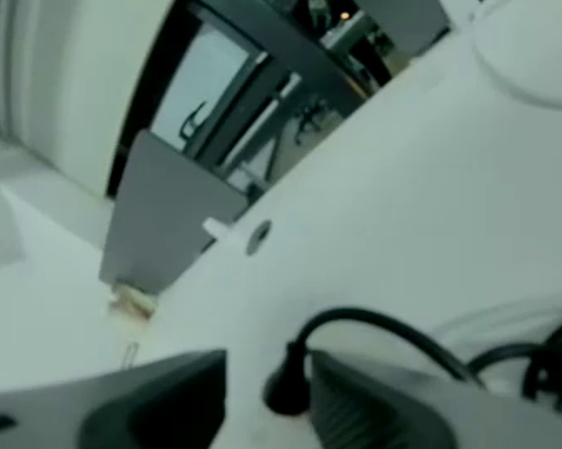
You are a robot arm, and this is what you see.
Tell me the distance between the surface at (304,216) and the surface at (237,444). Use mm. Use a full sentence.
A straight line from the surface at (304,216) to the surface at (237,444) would be 252 mm long.

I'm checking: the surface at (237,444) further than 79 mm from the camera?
yes

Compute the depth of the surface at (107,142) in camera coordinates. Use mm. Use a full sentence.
As far as I can tell, the surface at (107,142) is 748 mm from the camera.

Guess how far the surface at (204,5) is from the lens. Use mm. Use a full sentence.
As far as I can tell, the surface at (204,5) is 484 mm from the camera.

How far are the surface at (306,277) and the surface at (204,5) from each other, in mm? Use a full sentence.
The distance separating the surface at (306,277) and the surface at (204,5) is roughly 666 mm.

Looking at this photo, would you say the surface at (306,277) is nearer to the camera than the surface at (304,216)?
yes

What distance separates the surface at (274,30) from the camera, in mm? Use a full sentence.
The surface at (274,30) appears at a camera distance of 505 mm.

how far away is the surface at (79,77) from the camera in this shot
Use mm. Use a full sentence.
The camera is separated from the surface at (79,77) by 577 mm.

